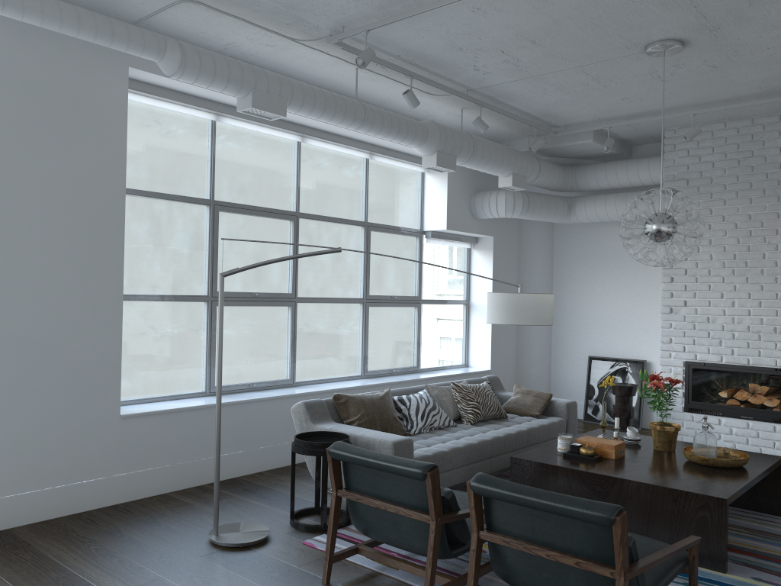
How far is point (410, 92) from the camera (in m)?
5.218
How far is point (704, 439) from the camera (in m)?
4.350
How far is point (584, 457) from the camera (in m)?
4.405
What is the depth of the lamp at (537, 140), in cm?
673.9
